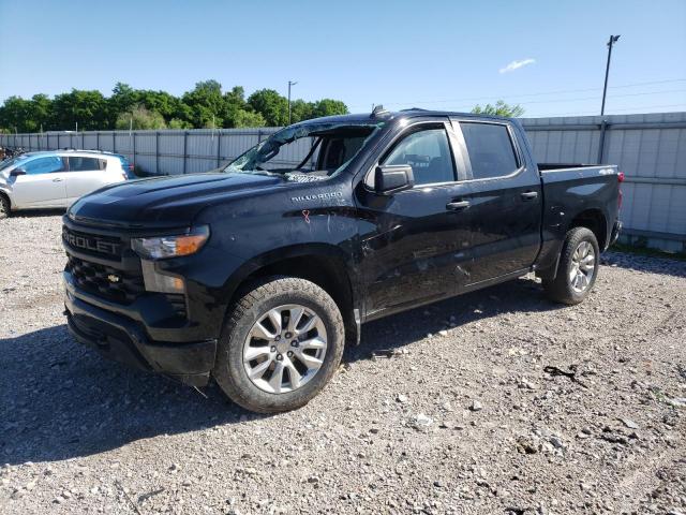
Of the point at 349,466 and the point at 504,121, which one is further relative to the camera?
the point at 504,121

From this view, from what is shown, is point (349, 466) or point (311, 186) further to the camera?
point (311, 186)

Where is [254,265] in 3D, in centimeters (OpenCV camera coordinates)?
(-52, 5, 325)

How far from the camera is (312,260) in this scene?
3.63 m

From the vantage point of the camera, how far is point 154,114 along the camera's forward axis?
69.9 m

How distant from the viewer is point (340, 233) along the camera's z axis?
360 centimetres

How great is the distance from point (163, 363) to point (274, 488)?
93 centimetres

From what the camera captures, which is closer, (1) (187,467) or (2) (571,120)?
(1) (187,467)

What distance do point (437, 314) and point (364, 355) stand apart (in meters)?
1.28

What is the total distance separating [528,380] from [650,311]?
2.58 meters

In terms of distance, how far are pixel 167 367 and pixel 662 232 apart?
915cm

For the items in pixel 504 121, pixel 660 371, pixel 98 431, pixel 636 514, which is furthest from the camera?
pixel 504 121

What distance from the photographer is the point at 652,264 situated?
27.8 feet

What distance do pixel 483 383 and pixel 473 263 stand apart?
1.01 m

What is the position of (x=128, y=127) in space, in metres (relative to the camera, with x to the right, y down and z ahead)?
(-24.28, -14.71, 62.44)

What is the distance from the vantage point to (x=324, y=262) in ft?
11.9

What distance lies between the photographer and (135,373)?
4105 millimetres

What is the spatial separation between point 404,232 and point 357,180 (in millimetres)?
516

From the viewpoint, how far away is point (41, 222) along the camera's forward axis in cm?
1182

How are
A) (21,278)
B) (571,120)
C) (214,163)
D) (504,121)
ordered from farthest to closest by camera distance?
(214,163) → (571,120) → (21,278) → (504,121)

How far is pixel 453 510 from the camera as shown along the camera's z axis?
261 cm

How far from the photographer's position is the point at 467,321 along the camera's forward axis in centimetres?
534

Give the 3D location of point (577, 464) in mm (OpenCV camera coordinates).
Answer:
(1265, 1114, 2984)
